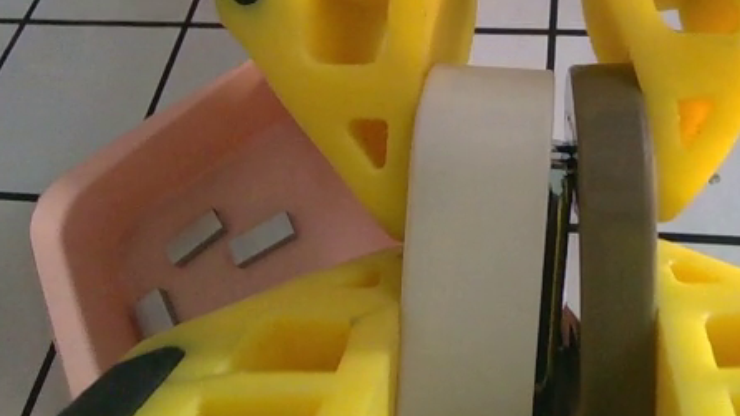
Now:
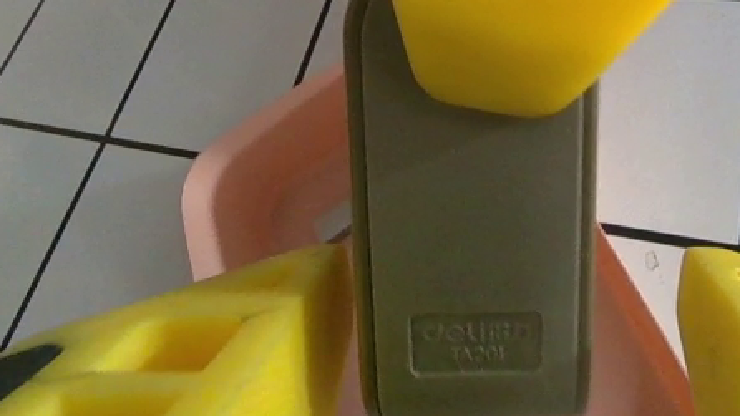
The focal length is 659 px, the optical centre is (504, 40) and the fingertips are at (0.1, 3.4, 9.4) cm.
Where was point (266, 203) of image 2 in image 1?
[115, 234]
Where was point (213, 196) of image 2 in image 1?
[63, 229]
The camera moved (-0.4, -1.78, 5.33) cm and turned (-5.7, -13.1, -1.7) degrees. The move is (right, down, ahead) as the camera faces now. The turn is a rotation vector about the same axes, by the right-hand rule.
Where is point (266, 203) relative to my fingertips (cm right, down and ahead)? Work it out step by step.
In image 1: (115, 234)
Lens distortion: small
With the camera's turn undone = (115, 234) rotated by (5.7, 13.1, 1.7) degrees = (299, 141)
Shift in y = 141 - 203 = -62 px
Pixels from centre = 141 - 40 = 101 px
Depth = (focal length × move down - pixels from centre × move ahead) / shift = (659 × (-1.78) - 101 × 5.33) / (-62) = (-1173.02 - 538.33) / (-62) = -1711.35 / (-62) = 27.6 cm
Right of the camera ≈ -10.1 cm
Down from the camera ≈ 6.9 cm
Offset = (right, down, depth) - fingertips = (-10.1, 6.9, 27.6) - (0.1, 3.4, 9.4) = (-10.2, 3.5, 18.2) cm
If I closed now, would that point be between the fingertips? no
